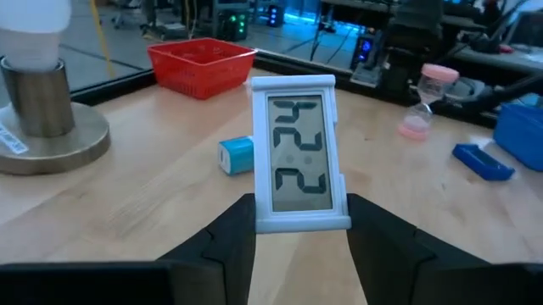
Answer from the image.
1. With the gripper opened to 2 centimeters, will the small clock fit between the fingers? (Y/N)
N
2. Please estimate how far the small clock at (299, 160) lies from the bench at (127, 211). In cm, please.
16.5 centimeters
3. Which one is more distant from the lens: the small clock or the bench?
The bench
4. Longest side of the small clock — how long (cm)?
5.9 centimeters
